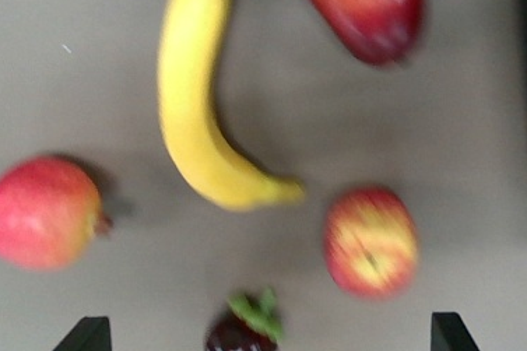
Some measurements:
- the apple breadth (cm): 7
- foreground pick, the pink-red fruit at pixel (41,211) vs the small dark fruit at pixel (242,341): pink-red fruit
